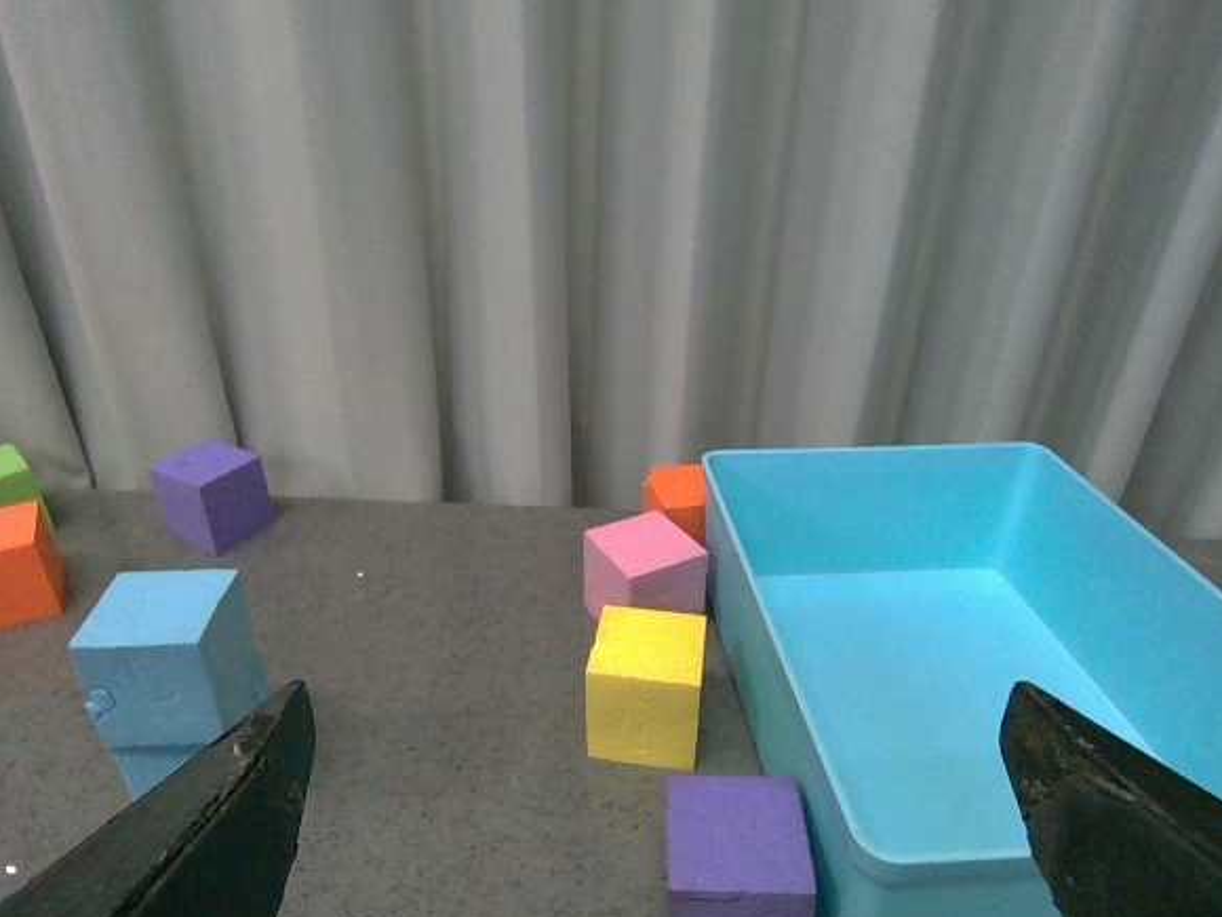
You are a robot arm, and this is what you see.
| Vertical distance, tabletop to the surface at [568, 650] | 0 millimetres |
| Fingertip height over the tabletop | 282 millimetres |
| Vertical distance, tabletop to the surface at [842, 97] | 308 millimetres |
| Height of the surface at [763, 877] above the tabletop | 60 millimetres |
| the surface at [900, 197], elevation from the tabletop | 248 millimetres |
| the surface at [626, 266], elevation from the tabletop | 190 millimetres |
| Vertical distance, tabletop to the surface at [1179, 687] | 43 millimetres |
